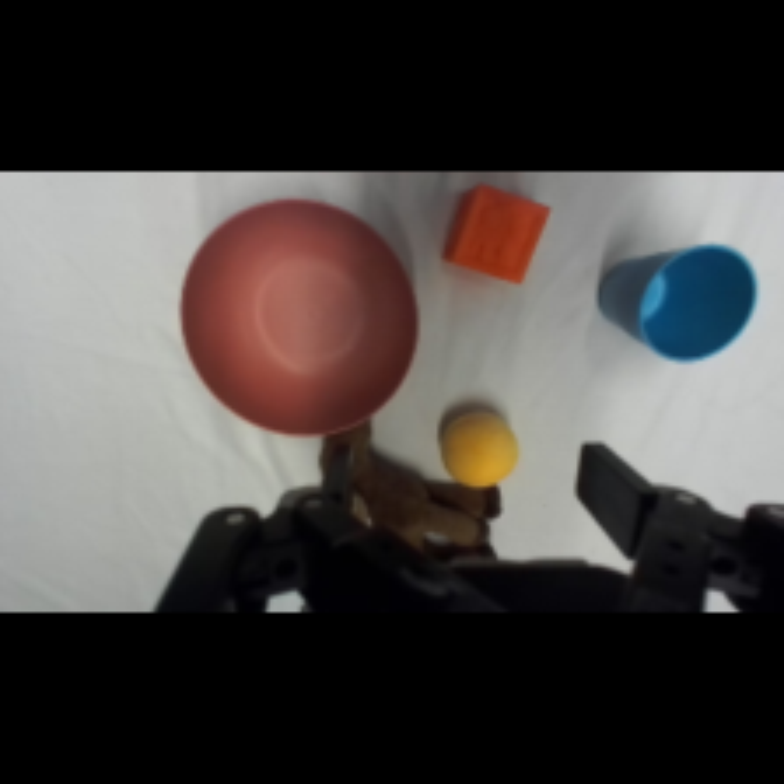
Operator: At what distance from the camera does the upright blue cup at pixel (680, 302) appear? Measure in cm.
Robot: The distance between the lens and the upright blue cup at pixel (680, 302) is 34.5 cm.
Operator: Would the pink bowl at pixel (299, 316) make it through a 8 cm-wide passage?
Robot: No
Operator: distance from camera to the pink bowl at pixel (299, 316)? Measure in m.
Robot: The pink bowl at pixel (299, 316) lies at roughly 0.372 m from the camera.
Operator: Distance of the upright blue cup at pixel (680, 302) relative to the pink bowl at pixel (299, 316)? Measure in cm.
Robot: The upright blue cup at pixel (680, 302) lies at a distance from the pink bowl at pixel (299, 316) of about 31.8 cm.
